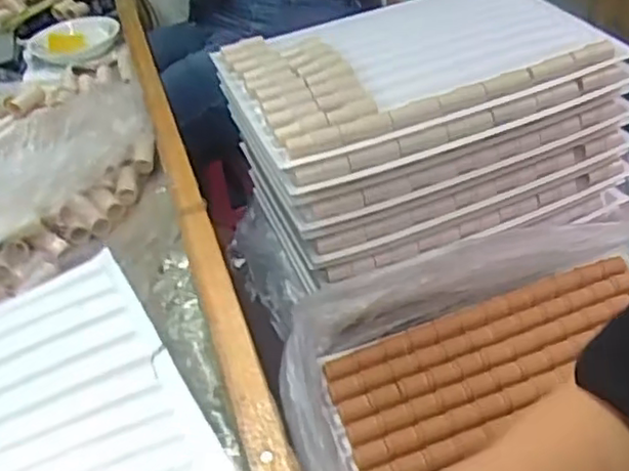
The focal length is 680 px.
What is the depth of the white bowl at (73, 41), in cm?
106.5
